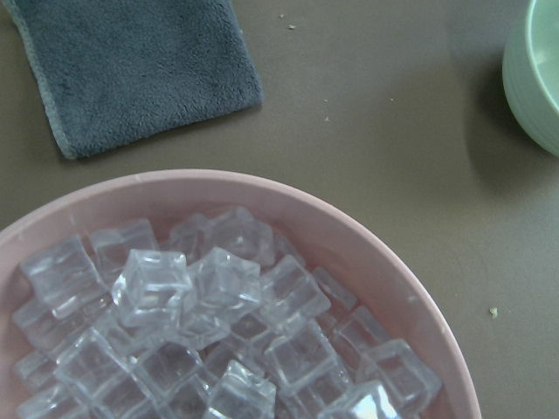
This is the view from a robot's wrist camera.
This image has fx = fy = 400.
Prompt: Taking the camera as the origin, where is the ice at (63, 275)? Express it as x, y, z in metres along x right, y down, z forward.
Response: (-0.085, 0.026, 0.158)

